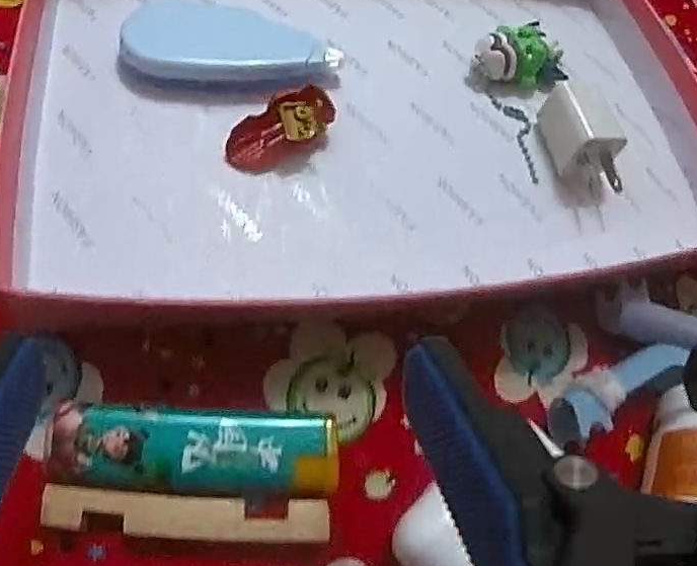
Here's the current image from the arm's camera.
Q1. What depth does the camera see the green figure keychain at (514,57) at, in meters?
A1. 0.238 m or so.

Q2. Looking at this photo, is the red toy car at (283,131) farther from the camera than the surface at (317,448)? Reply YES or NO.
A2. YES

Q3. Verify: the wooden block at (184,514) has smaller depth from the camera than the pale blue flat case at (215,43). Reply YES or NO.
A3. YES

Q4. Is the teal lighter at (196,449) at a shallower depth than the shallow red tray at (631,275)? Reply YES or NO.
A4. YES

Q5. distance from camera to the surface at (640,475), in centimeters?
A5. Maybe 19.5 cm.

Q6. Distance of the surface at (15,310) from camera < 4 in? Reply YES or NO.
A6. NO

